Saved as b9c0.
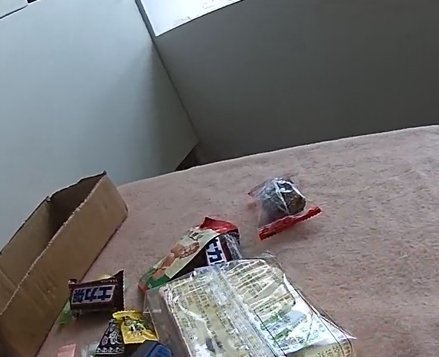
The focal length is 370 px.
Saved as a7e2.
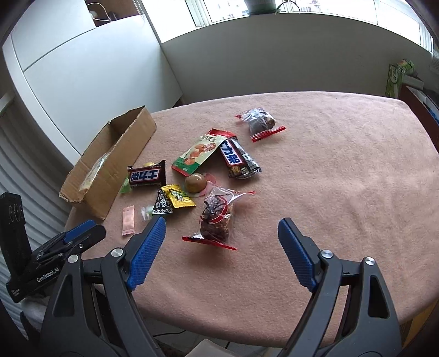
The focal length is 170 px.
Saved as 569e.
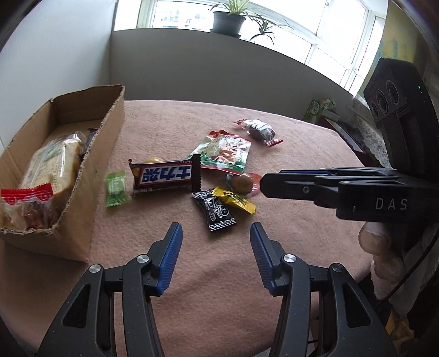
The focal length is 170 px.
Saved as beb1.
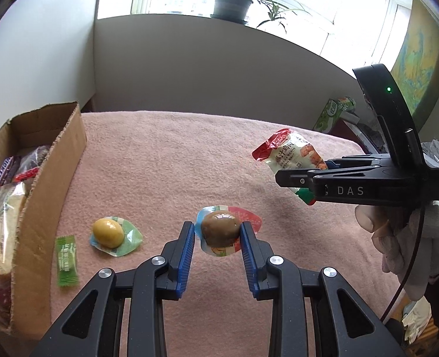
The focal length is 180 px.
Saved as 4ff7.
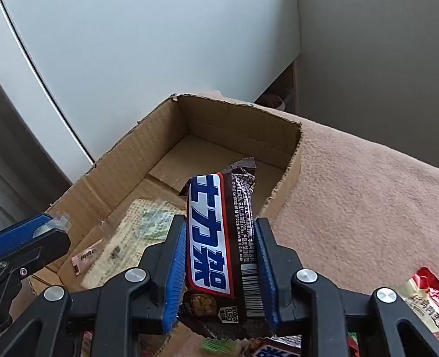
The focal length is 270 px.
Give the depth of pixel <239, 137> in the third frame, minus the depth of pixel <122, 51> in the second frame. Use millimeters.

-186

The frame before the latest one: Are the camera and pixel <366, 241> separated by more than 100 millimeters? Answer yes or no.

Yes.

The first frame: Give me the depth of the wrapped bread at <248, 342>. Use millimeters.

160

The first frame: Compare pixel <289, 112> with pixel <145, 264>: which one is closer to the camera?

pixel <145, 264>

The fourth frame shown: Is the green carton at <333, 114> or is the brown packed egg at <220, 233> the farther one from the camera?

green carton

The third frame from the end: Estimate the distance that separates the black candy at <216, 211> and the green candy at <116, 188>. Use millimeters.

105

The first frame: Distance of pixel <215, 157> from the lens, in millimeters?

1031

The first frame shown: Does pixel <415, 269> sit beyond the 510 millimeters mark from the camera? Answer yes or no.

No.

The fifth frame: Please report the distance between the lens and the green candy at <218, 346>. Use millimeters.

179

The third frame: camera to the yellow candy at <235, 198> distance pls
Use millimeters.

168

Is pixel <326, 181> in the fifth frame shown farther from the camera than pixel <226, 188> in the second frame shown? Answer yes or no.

Yes.

